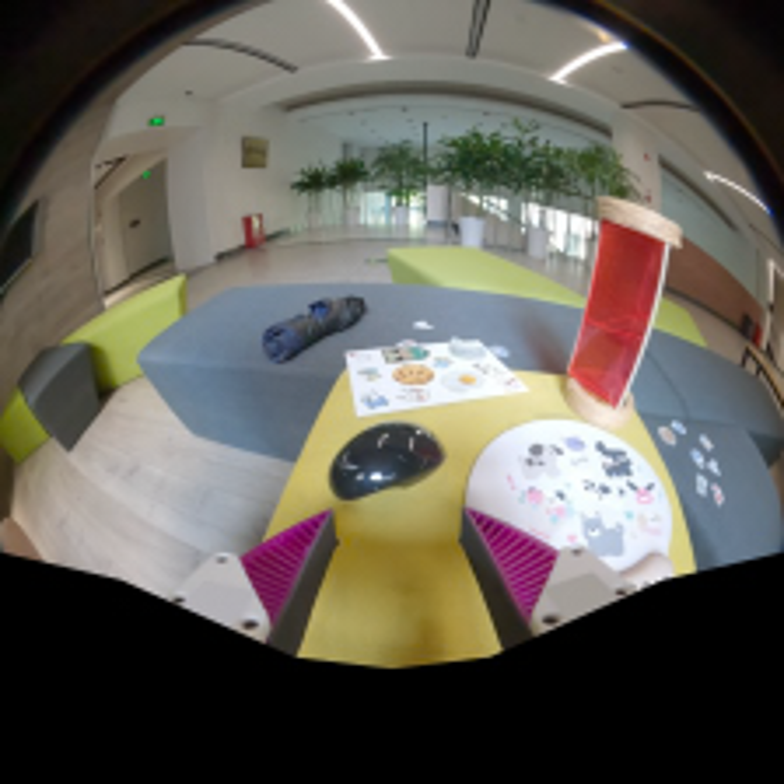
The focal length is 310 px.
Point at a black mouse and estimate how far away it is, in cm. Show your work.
Position in the image: (386, 456)
Edge pixels: (331, 472), (436, 442)
Apparent size = √((436 - 331)² + (472 - 442)²) = 109 px
Real size ≈ 9.3 cm
Depth = focal length × real size / apparent size = 310 × 9.3 / 109 = 26.4 cm
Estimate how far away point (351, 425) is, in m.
0.317
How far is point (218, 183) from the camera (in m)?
3.090
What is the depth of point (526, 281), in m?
0.907
